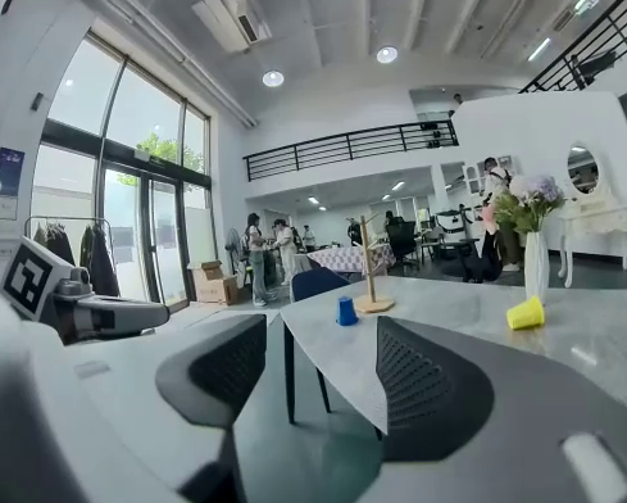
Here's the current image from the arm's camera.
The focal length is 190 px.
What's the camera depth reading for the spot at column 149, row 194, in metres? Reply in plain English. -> It's roughly 2.64 meters from the lens.
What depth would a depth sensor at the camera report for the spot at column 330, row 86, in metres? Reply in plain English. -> That's 4.50 meters.
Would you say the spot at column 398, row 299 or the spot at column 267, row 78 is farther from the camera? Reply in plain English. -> The spot at column 267, row 78 is further away.
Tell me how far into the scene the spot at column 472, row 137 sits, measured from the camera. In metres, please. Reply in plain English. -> That's 3.26 meters.
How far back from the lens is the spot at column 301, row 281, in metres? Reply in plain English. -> The depth is 1.10 meters.
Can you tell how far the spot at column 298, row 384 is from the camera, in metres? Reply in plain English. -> Roughly 1.29 meters from the viewpoint.
